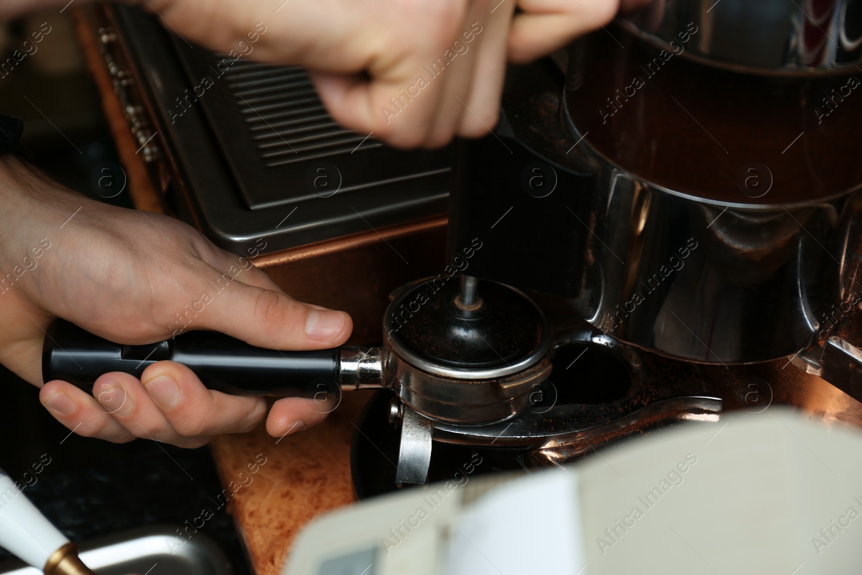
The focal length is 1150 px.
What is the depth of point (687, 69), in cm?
35.8
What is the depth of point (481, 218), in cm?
41.6
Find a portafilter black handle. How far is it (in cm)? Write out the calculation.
Pixel: (210, 364)
Opposite edges: (42, 351), (381, 374)
Size in the image = sqrt((381 - 42)^2 + (374 - 351)^2) = 340 px
Actual size ≈ 13.5 cm
Depth = focal length * actual size / size in the image = 1150 * 13.5 / 340 = 45.7 cm
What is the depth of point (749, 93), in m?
0.352
